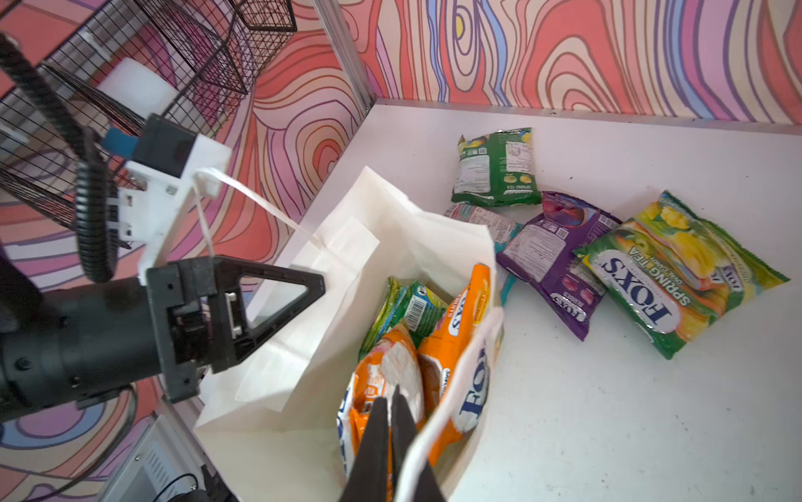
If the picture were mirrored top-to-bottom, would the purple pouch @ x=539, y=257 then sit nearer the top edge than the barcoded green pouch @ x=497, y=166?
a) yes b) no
a
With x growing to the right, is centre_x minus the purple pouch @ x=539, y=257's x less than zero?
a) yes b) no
a
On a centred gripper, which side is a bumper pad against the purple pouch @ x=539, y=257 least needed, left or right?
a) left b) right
a
